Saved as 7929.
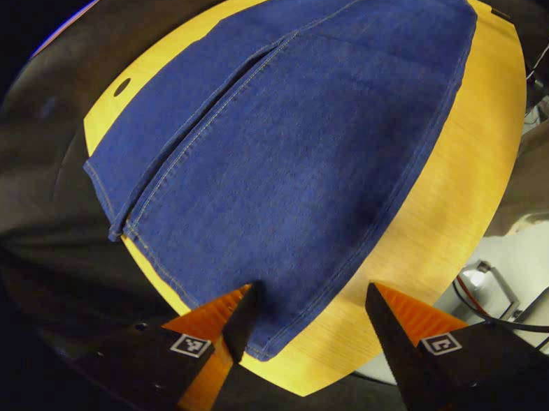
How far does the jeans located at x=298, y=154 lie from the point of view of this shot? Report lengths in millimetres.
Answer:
148 millimetres
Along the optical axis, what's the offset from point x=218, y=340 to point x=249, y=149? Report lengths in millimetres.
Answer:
85 millimetres
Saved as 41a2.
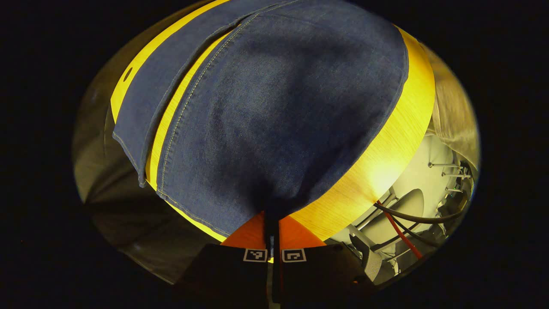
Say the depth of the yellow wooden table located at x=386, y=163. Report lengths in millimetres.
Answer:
117 millimetres
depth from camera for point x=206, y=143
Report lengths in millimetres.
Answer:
130 millimetres
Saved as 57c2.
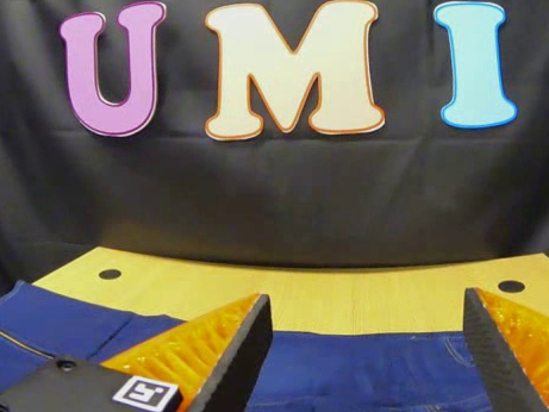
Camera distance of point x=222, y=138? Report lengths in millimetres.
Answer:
677 millimetres
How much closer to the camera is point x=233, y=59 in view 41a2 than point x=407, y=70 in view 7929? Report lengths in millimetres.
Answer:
22 millimetres
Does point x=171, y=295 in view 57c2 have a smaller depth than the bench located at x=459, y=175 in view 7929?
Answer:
Nope
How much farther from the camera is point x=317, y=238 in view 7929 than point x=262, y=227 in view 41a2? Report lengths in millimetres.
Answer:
34 millimetres
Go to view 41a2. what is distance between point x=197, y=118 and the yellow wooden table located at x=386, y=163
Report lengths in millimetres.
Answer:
217 millimetres
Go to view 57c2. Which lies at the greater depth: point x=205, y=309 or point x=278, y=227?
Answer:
Point x=278, y=227
